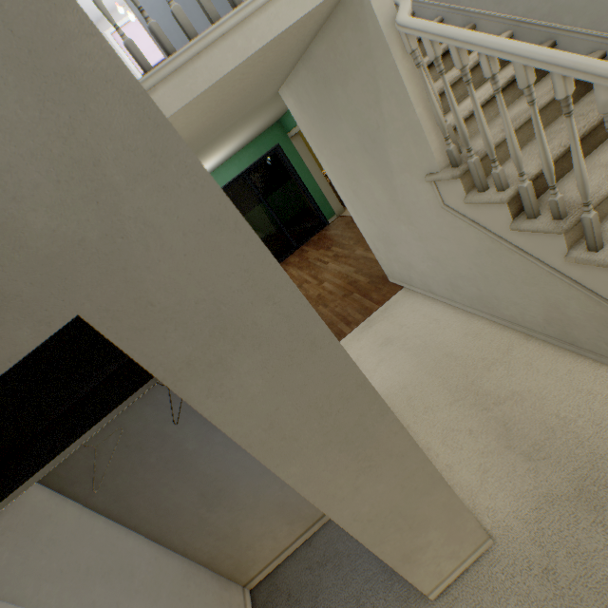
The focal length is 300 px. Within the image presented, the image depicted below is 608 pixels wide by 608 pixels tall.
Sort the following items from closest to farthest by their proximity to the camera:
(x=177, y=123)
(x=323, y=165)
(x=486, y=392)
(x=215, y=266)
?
1. (x=215, y=266)
2. (x=177, y=123)
3. (x=486, y=392)
4. (x=323, y=165)

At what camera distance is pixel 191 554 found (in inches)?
74.2

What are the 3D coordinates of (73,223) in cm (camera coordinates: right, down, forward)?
(-49, -17, 64)

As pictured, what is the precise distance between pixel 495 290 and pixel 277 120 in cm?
577

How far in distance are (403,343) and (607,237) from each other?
178 cm

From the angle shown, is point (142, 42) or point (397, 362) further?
point (142, 42)

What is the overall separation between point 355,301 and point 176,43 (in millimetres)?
3782

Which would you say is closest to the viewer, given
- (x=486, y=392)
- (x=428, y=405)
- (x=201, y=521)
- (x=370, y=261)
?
(x=201, y=521)

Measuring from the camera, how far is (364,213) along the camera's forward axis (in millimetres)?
3273

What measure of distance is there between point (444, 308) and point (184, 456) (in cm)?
264

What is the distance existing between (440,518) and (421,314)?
2113 mm

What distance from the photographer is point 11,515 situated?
1.29 metres

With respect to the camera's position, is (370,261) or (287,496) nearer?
(287,496)

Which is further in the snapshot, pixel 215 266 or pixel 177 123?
pixel 177 123

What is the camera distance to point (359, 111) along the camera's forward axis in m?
2.19

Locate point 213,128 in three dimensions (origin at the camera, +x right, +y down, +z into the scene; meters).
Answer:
(-0.71, -1.37, 2.38)

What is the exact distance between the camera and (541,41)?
210cm

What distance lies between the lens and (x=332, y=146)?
285 cm

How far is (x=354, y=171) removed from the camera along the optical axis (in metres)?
2.83

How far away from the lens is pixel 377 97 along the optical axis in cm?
195

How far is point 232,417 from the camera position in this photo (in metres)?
0.89

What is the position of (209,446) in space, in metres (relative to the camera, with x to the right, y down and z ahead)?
(-0.53, 0.80, 1.70)

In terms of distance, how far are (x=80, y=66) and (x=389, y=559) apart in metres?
1.93
